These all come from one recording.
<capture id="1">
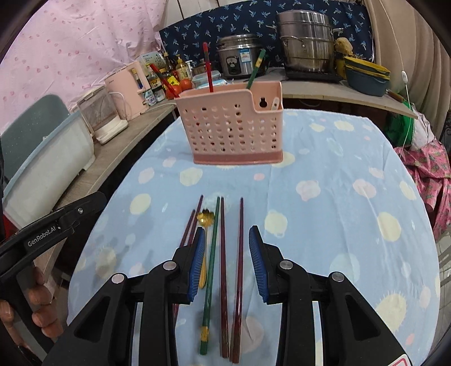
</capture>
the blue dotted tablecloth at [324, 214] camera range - 226 mm.
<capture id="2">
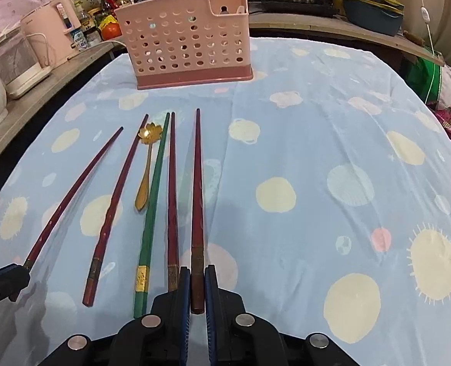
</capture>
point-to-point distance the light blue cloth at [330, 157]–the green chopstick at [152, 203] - 170 mm.
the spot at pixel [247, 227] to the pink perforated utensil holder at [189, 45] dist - 269 mm.
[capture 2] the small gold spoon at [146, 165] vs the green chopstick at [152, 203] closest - The green chopstick.
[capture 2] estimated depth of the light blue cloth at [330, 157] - 214 mm.
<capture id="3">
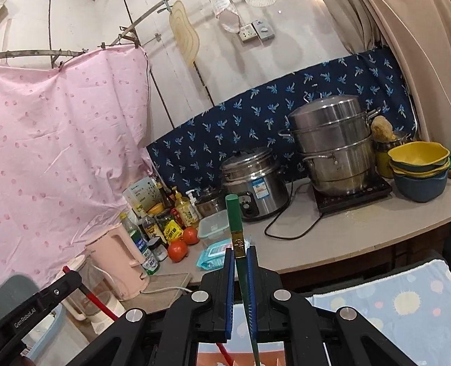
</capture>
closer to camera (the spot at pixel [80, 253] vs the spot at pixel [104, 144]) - The spot at pixel [80, 253].
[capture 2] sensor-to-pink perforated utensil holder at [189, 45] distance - 299 mm.
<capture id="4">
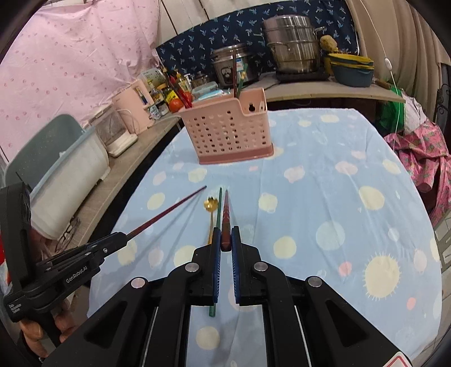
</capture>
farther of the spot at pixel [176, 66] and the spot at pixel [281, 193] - The spot at pixel [176, 66].
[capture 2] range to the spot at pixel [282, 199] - 189 mm.
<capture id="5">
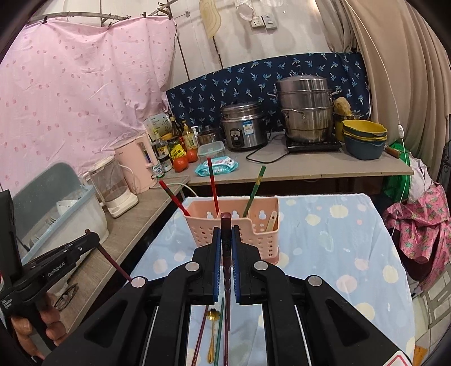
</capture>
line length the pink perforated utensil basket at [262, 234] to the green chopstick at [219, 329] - 208 mm.
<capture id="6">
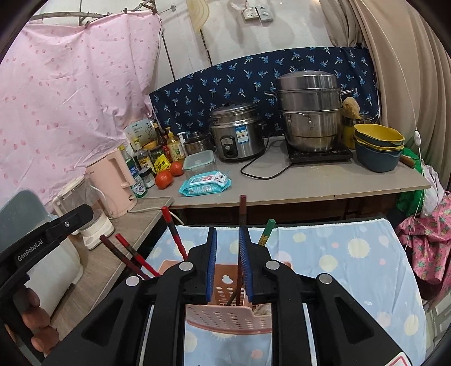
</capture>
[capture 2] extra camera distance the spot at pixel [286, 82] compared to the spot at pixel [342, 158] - 105 mm.
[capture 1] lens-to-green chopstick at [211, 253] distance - 224 mm.
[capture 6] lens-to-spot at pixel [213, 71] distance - 851 mm.
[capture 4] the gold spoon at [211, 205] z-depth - 323 mm.
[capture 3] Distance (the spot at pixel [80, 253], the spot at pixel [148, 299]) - 349 mm.
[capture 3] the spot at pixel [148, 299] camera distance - 578 mm.
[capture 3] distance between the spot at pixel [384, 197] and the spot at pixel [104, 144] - 1242 mm.
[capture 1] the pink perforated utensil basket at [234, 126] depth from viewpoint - 287 mm.
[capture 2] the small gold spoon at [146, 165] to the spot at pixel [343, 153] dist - 198 mm.
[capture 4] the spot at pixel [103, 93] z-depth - 676 mm.
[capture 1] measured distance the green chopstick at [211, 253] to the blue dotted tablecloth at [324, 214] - 171 mm.
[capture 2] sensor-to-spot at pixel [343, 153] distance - 216 mm.
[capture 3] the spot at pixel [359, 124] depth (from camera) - 558 mm.
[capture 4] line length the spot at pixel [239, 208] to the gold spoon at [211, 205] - 55 mm.
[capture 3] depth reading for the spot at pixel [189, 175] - 1237 mm.
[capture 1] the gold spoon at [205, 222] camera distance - 259 mm.
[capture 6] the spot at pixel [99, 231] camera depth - 487 mm.
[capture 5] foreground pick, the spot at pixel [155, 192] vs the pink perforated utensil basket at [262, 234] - The pink perforated utensil basket at [262, 234].
